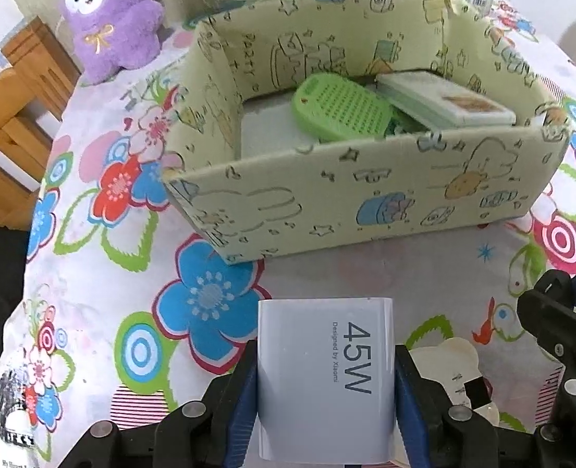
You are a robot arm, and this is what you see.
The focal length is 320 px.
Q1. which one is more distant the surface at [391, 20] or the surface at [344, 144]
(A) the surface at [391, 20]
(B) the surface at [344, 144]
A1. A

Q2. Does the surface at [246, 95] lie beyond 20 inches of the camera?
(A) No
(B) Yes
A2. A

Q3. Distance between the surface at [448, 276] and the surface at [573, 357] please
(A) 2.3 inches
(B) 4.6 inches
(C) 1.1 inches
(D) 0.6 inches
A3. B

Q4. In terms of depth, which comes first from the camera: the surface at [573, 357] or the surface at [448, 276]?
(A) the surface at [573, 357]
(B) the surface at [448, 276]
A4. A

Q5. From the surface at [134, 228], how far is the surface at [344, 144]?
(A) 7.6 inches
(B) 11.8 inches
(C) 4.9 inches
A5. A

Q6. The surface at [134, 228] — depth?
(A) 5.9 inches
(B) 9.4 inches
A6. B

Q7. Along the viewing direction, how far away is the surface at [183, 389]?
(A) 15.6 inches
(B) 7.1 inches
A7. B

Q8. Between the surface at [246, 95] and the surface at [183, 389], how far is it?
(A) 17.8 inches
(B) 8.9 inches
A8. B

